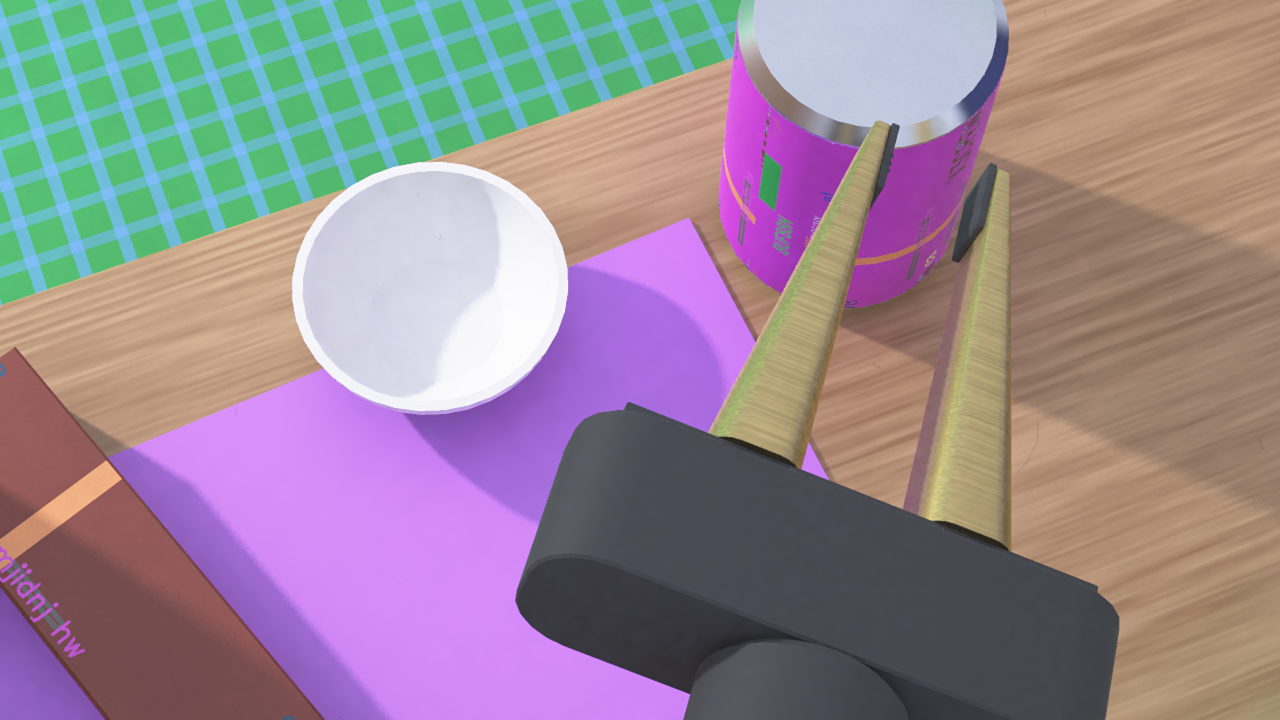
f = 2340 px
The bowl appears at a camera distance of 71.4 cm.
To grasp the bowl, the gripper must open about 8.0 cm.
